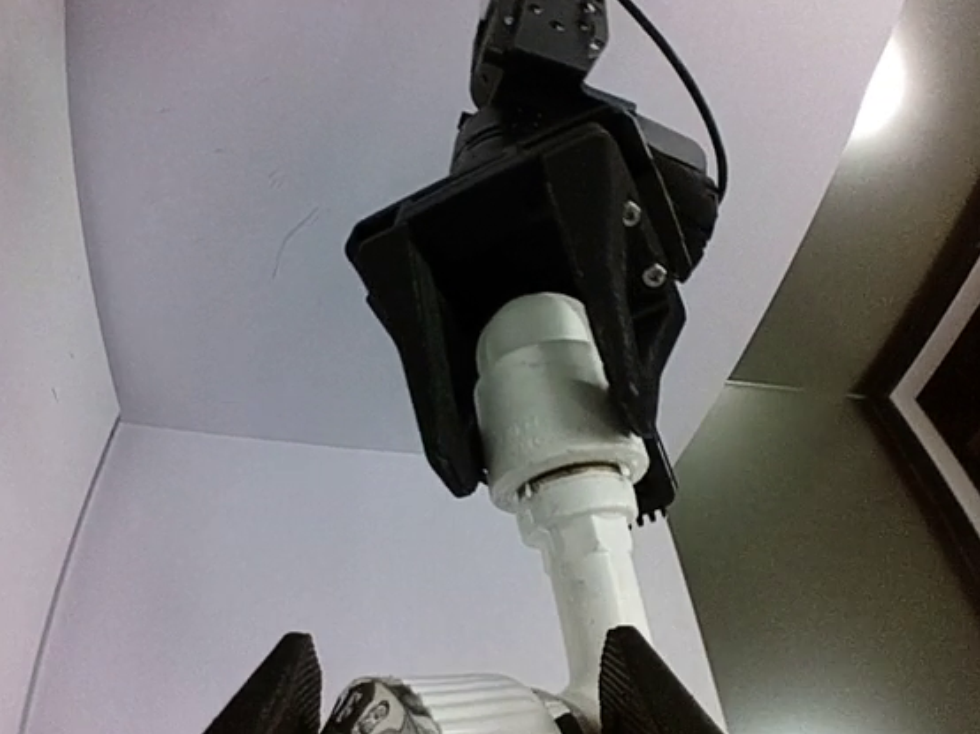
fingertips to the short white cylindrical plastic fitting at column 549, row 386, full move in tool frame pls
[inches] Answer: right by 1, up by 1, forward by 2
Check whether the round ribbed knob at column 448, row 720 sits less than 1.5 inches away from the jaw tips. Write 1 for yes and 0 for no. Answer: 1
